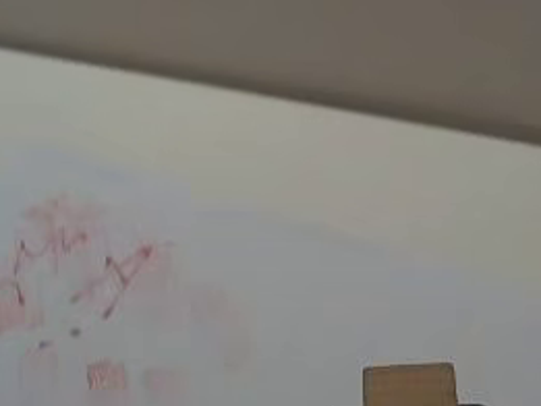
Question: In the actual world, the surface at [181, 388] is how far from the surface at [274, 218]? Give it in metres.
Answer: 0.082 metres

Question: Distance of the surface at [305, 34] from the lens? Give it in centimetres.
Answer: 38.0 centimetres

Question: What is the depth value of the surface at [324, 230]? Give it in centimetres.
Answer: 32.1 centimetres

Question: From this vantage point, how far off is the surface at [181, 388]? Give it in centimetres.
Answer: 27.8 centimetres

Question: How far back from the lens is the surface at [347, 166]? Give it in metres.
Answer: 0.348 metres

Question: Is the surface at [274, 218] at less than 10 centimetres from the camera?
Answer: No

